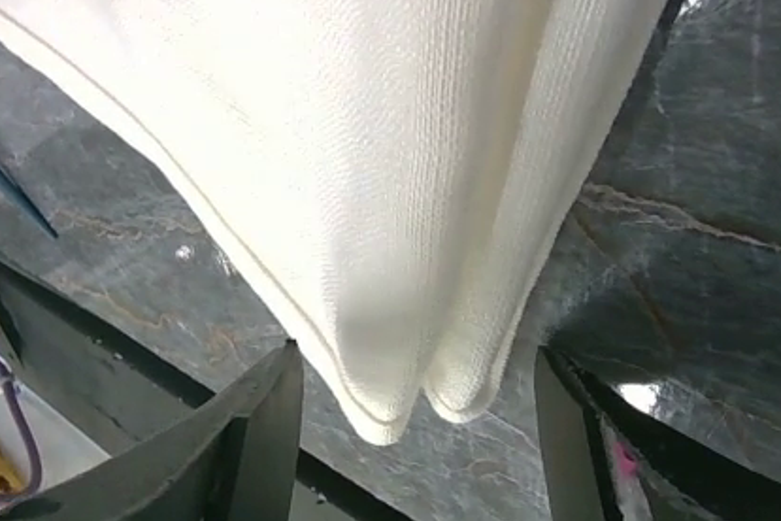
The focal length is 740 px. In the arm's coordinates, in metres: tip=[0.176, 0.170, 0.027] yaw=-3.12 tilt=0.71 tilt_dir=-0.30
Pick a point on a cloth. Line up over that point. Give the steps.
Cloth: at (366, 23)
Spot straight below the gripper: (419, 365)
Offset right in the picture ~ -0.010 m
Offset up in the picture ~ 0.067 m
Picture right, in the arm's axes = (cos(yaw), sin(yaw)) = (cos(-3.12), sin(-3.12)) = (-1.000, -0.022)
Picture up, in the arm's axes = (-sin(yaw), cos(yaw)) = (0.022, -1.000)
Move = offset right * picture right + offset up * picture up = -0.010 * (-1.000, -0.022) + 0.067 * (0.022, -1.000) = (0.011, -0.067) m
Target = tip + move = (0.176, 0.170) + (0.011, -0.067) = (0.187, 0.103) m
Distance to move = sqrt(0.011**2 + (-0.067)**2) = 0.068 m
Lined up before moving (within 0.02 m)? 0.068 >= 0.02, so no
